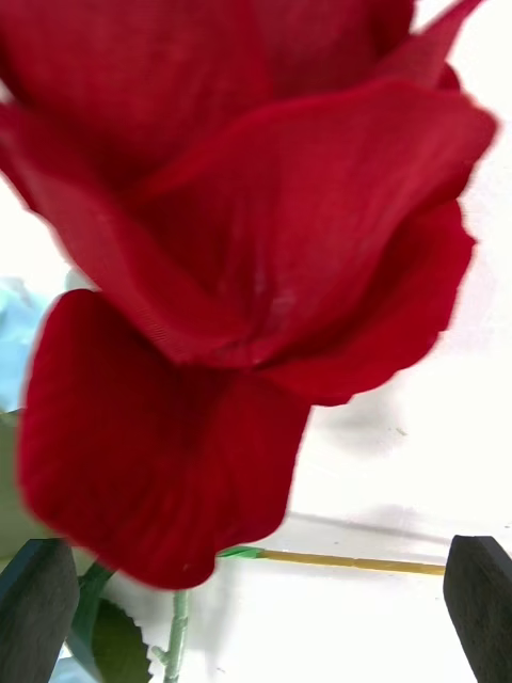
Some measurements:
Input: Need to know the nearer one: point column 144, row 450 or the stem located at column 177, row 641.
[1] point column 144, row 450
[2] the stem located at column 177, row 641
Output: [1]
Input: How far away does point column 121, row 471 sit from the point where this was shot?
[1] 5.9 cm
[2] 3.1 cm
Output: [1]
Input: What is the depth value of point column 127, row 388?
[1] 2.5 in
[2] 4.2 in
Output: [1]
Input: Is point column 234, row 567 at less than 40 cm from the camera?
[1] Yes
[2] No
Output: [1]
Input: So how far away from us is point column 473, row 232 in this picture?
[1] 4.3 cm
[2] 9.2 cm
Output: [2]
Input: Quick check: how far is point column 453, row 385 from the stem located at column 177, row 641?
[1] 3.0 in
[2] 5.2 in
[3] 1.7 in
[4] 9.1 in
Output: [2]
